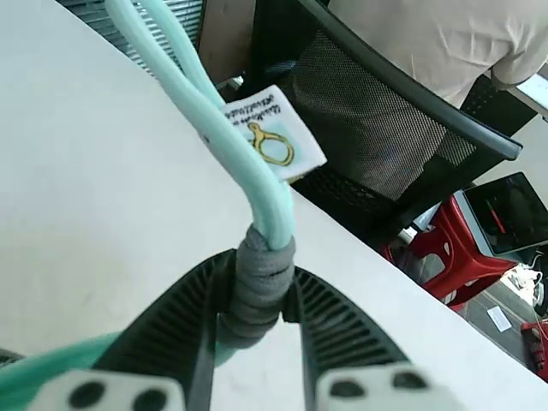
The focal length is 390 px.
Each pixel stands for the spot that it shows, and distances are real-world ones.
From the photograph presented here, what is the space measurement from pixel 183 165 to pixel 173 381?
45.0 centimetres

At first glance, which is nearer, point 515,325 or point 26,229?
point 26,229

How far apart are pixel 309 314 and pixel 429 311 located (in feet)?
1.553

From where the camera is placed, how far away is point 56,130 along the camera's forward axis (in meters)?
0.455

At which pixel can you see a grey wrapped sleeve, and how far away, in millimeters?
(255, 299), 118 millimeters

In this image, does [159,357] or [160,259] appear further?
[160,259]

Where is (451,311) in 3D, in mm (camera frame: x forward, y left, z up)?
(540, -236, -147)

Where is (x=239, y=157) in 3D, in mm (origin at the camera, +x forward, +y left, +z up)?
(107, 12, 13)

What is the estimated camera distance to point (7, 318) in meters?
0.316

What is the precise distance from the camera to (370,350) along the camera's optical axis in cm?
9.1

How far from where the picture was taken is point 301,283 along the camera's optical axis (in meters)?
0.120

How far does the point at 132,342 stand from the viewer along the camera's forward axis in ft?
0.286

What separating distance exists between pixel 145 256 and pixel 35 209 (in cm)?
11.5

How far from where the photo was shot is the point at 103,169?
449 mm

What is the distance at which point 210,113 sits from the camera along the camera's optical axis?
0.353 ft

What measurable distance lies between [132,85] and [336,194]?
397 mm

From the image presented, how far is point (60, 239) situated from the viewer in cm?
37.6

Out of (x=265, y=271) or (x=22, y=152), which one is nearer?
(x=265, y=271)
